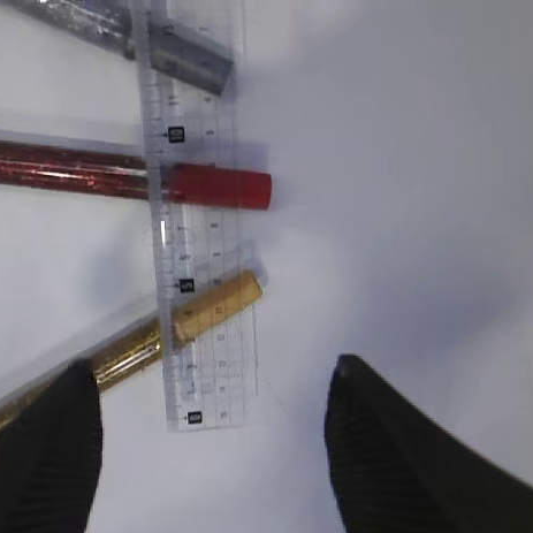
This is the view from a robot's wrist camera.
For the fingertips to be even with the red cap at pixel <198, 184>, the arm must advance 3.2 inches.
